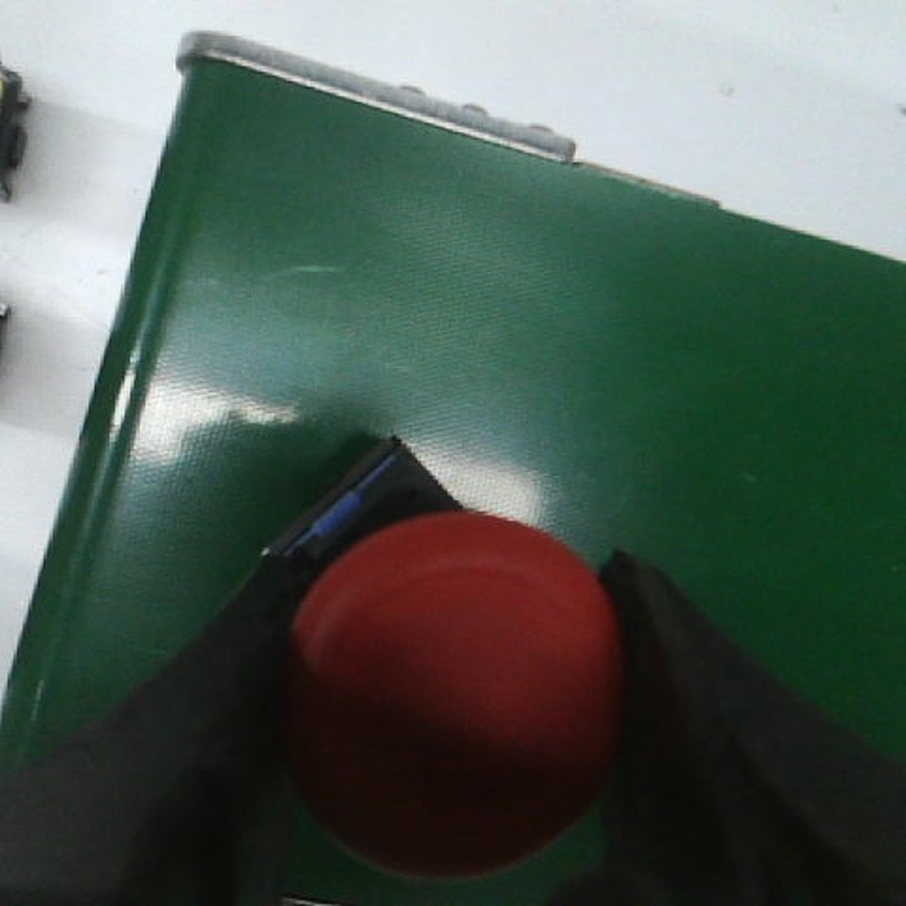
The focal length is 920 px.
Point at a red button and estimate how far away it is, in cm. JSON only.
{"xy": [453, 697], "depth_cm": 10.4}
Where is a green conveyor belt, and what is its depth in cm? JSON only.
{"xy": [699, 397], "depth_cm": 18.8}
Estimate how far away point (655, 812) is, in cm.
9.8
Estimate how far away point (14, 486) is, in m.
0.235
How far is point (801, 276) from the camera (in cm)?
19.3
